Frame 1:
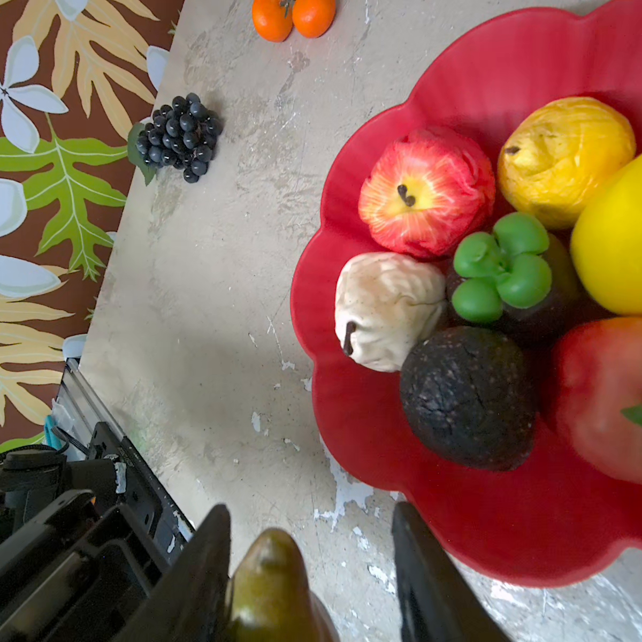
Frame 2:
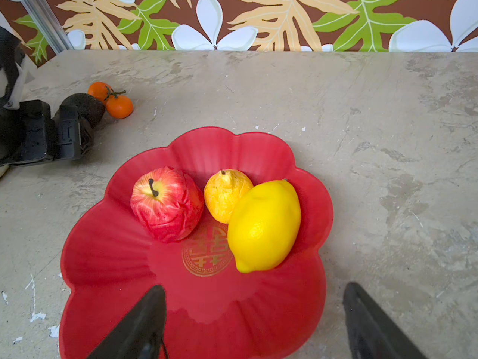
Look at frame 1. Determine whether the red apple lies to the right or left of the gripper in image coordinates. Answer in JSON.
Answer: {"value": "right"}
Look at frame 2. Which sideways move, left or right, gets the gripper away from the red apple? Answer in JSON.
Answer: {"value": "right"}
